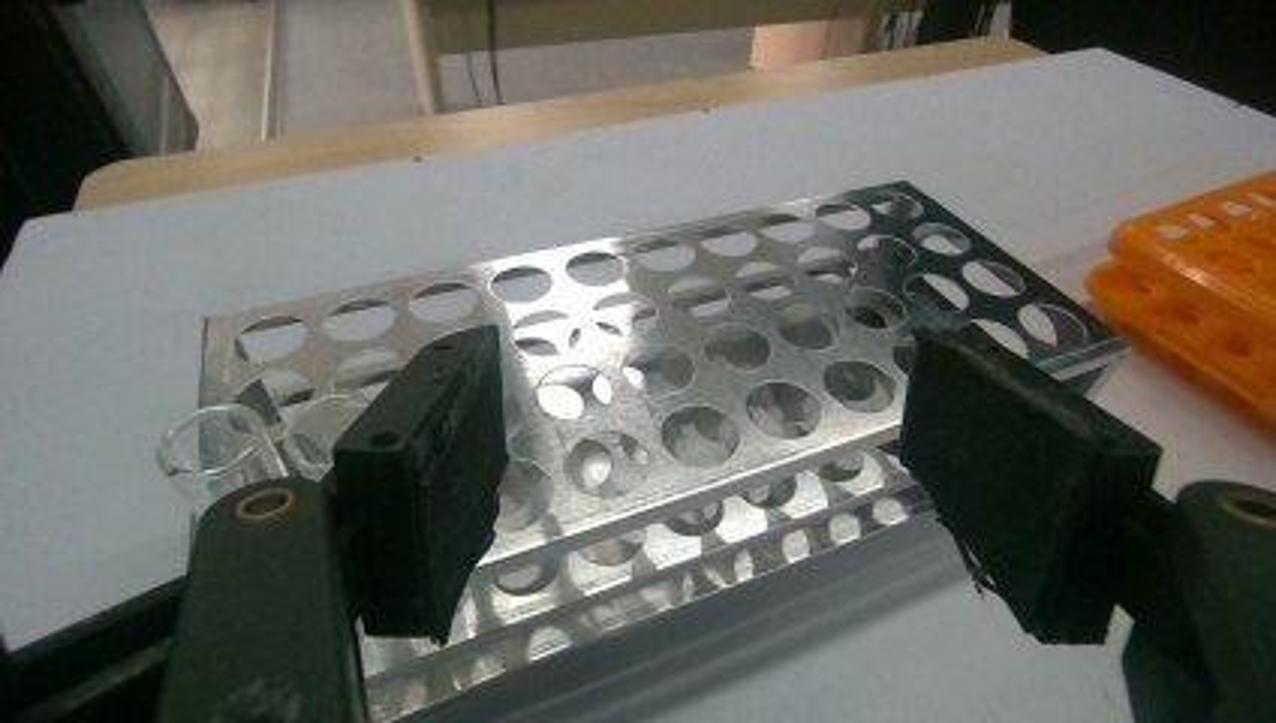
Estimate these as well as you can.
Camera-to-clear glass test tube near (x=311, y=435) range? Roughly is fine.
15 centimeters
